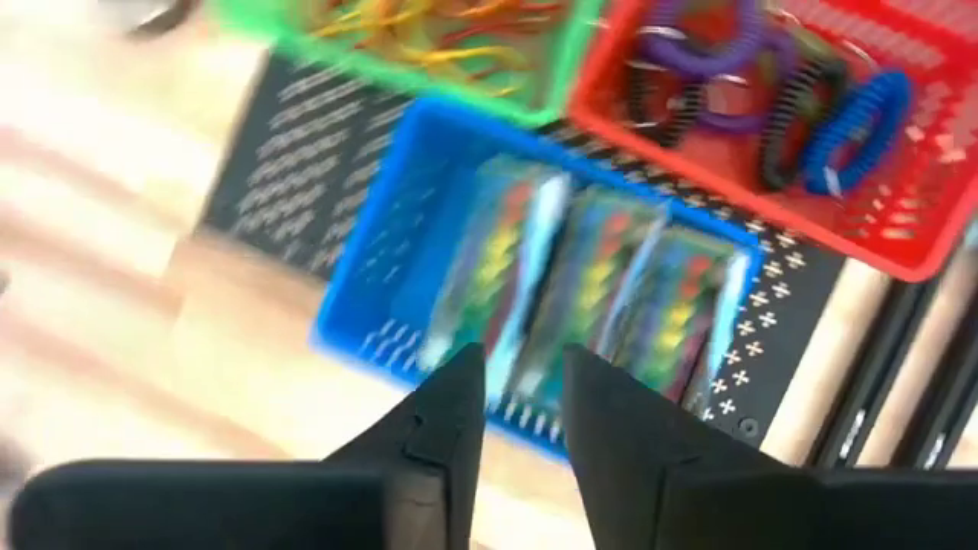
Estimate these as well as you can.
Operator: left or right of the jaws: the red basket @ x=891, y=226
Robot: The red basket @ x=891, y=226? right.
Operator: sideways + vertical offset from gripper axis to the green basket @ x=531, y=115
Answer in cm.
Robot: Go 0.7 cm right and 4.8 cm up.
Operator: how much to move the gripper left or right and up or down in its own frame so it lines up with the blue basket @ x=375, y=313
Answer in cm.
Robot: You'd move 6.4 cm left and 4.4 cm down.
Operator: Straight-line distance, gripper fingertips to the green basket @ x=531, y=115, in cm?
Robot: Estimated at 12.0 cm.
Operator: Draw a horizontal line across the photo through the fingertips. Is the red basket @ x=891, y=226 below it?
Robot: No.
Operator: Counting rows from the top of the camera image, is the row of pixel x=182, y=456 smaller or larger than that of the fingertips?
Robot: The row number is larger for pixel x=182, y=456.
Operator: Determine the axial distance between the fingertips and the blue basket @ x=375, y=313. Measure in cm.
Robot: I'd say 12.2 cm.
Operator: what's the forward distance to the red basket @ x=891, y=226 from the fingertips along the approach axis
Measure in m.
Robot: 0.106 m.
